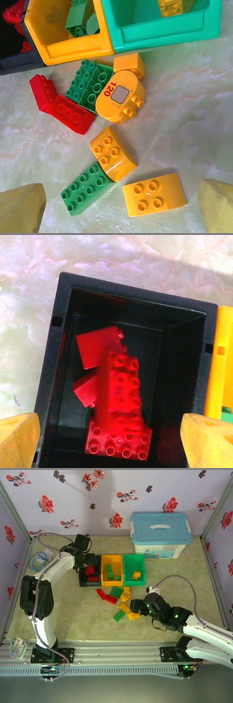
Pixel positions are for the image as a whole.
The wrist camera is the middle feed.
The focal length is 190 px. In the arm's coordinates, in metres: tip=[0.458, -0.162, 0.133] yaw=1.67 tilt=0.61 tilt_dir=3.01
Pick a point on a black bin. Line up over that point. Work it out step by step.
Black bin: at (52, 356)
Where the gripper would land: (96, 391)
Offset right in the picture ≈ -0.034 m
Offset up in the picture ≈ 0.028 m
Picture right, in the arm's axes = (cos(yaw), sin(yaw)) = (cos(1.67), sin(1.67)) = (-0.099, 0.995)
Picture up, in the arm's axes = (-sin(yaw), cos(yaw)) = (-0.995, -0.099)
Move = offset right × picture right + offset up × picture up = -0.034 × (-0.099, 0.995) + 0.028 × (-0.995, -0.099) = (-0.024, -0.037) m
New position = tip + move = (0.458, -0.162) + (-0.024, -0.037) = (0.434, -0.199) m
Distance to move = √((-0.024)² + (-0.037)²) = 0.044 m
Lined up already (within 0.02 m)? 0.044 ≥ 0.02, so no
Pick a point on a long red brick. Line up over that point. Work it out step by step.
Long red brick: at (120, 391)
Where the gripper would land: (96, 391)
Offset right in the picture ≈ 0.018 m
Offset up in the picture ≈ 0.002 m
Picture right, in the arm's axes = (cos(yaw), sin(yaw)) = (cos(1.67), sin(1.67)) = (-0.099, 0.995)
Picture up, in the arm's axes = (-sin(yaw), cos(yaw)) = (-0.995, -0.099)
Move = offset right × picture right + offset up × picture up = 0.018 × (-0.099, 0.995) + 0.002 × (-0.995, -0.099) = (-0.004, 0.018) m
New position = tip + move = (0.458, -0.162) + (-0.004, 0.018) = (0.454, -0.144) m
Distance to move = √((-0.004)² + 0.018²) = 0.018 m
Lined up already (within 0.02 m)? 0.018 < 0.02, so yes
